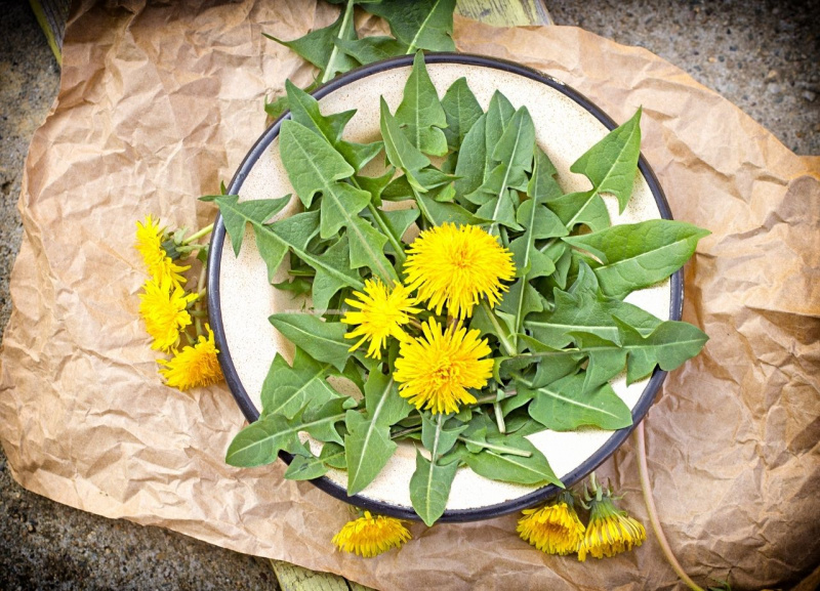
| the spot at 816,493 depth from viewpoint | 486 mm |
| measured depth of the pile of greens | 438 mm |
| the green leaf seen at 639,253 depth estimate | 428 mm |
